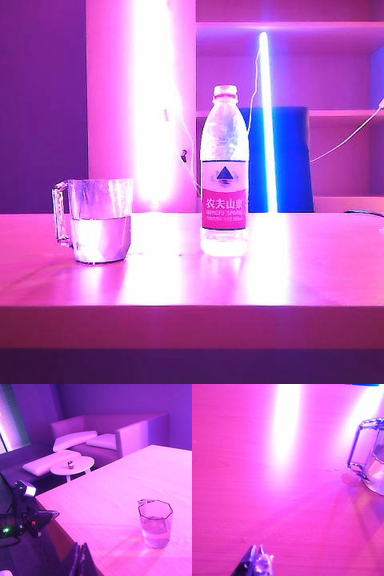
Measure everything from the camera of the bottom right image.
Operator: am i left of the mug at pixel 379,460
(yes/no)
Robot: Yes
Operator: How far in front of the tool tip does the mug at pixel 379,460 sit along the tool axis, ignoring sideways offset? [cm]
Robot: Around 17.6 centimeters
